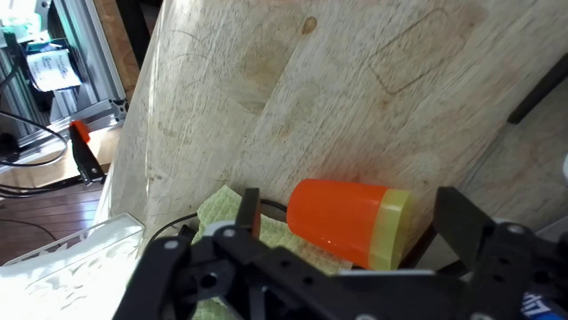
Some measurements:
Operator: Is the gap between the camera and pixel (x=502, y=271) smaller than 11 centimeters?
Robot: yep
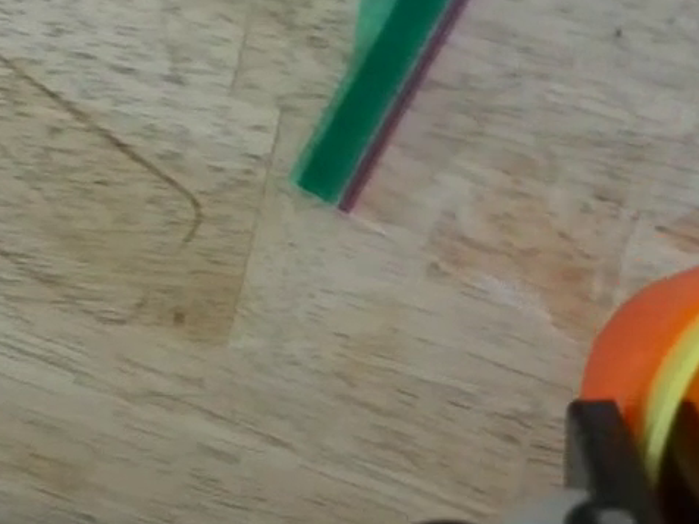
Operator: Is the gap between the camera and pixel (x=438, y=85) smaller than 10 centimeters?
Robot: nope
